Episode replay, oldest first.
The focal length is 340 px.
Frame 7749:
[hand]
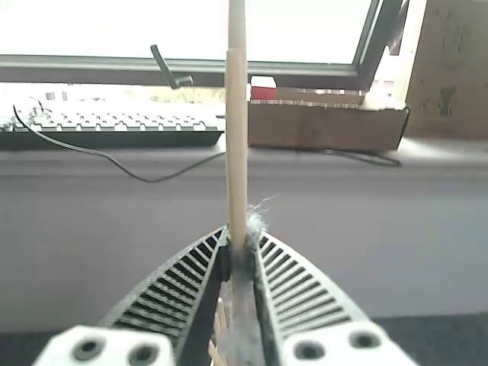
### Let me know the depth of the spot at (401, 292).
Around 53.8 centimetres

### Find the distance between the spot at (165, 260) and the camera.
Around 46.4 centimetres

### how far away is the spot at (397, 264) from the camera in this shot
Around 51.9 centimetres

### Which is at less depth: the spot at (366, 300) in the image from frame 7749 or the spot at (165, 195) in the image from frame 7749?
The spot at (165, 195) in the image from frame 7749

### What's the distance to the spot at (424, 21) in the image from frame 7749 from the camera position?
Around 48.8 centimetres

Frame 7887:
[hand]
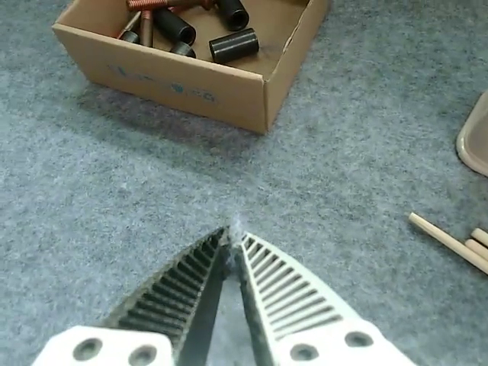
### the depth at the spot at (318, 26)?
Around 27.5 centimetres

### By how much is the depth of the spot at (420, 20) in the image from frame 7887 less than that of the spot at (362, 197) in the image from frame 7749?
19.2 centimetres

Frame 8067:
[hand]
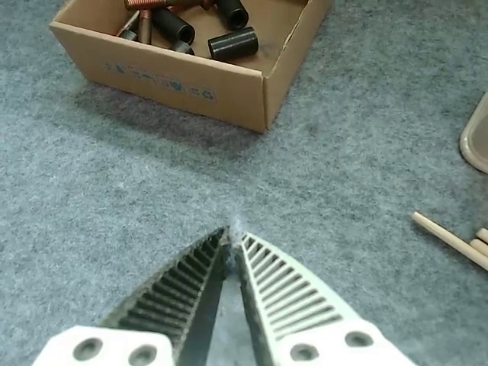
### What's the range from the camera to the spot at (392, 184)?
Around 20.8 centimetres

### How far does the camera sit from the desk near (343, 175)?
Around 21.3 centimetres

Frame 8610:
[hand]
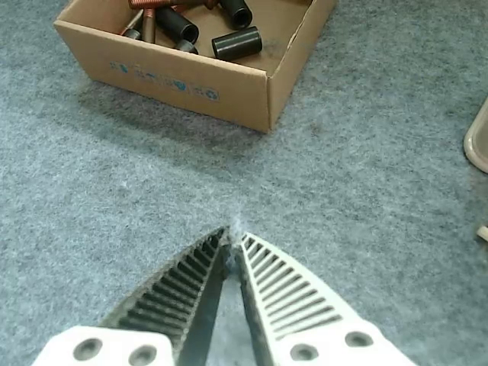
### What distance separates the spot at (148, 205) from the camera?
Around 21.0 centimetres

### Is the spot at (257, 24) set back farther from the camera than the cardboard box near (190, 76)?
Yes

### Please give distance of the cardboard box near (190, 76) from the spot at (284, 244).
Around 11.6 centimetres

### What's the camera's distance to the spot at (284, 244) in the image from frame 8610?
Around 19.2 centimetres

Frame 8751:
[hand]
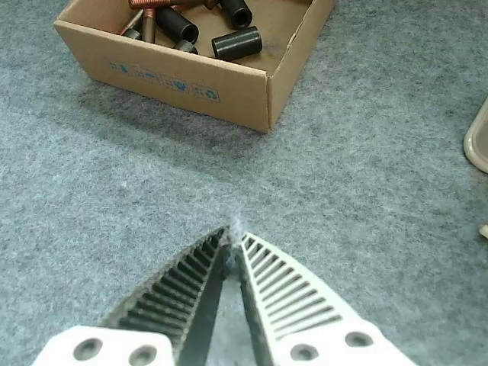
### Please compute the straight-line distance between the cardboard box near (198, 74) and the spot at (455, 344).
Around 19.6 centimetres

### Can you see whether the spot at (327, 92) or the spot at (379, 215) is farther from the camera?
The spot at (327, 92)

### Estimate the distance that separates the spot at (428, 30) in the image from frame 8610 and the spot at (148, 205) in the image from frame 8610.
Around 25.0 centimetres

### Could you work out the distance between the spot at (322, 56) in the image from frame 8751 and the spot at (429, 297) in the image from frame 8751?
Around 18.1 centimetres

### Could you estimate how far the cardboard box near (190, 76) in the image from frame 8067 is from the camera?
Around 21.0 centimetres

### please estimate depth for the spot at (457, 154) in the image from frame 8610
Around 21.3 centimetres

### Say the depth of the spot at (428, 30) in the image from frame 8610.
Around 27.0 centimetres

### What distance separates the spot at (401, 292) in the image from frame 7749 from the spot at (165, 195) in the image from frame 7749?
Around 39.3 centimetres

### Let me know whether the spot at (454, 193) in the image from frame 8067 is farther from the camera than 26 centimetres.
No

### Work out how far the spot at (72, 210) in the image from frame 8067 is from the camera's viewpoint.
Around 21.4 centimetres

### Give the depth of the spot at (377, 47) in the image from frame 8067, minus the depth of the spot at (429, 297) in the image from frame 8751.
8.9 centimetres

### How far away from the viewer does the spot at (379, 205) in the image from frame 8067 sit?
Around 20.1 centimetres

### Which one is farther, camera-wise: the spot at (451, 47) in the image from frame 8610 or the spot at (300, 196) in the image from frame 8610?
The spot at (451, 47) in the image from frame 8610

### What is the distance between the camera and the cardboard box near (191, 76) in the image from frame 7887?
Around 21.3 centimetres

